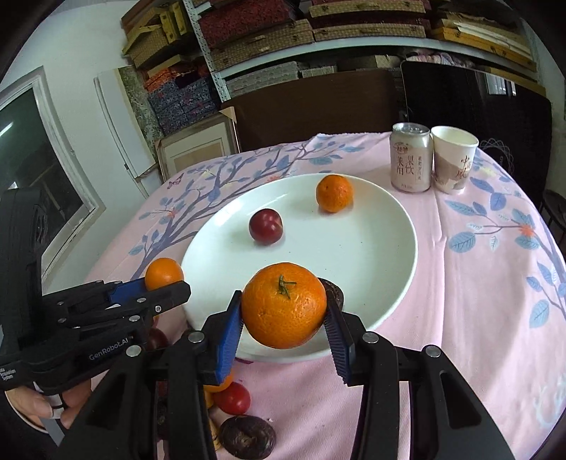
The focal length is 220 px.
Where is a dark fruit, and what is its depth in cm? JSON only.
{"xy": [266, 224], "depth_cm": 23.9}
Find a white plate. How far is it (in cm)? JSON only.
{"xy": [362, 248], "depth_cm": 22.1}
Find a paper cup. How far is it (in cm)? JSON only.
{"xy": [455, 146], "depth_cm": 18.7}
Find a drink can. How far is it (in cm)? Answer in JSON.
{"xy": [411, 147], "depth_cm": 22.4}
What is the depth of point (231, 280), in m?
0.239
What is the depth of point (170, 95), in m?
1.054
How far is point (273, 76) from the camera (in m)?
0.871
